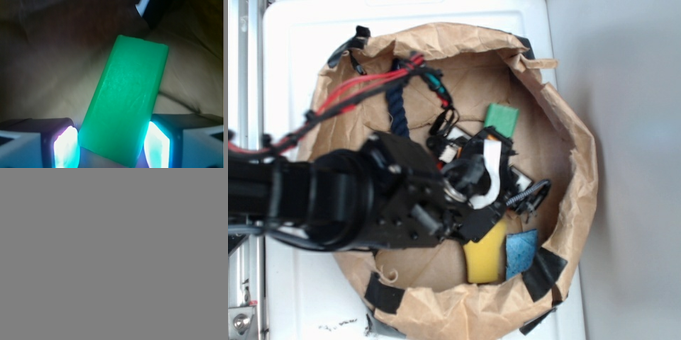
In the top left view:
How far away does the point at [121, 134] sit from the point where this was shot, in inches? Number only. 3.0
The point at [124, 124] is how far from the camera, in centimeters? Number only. 7.8
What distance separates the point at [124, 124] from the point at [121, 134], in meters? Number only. 0.007
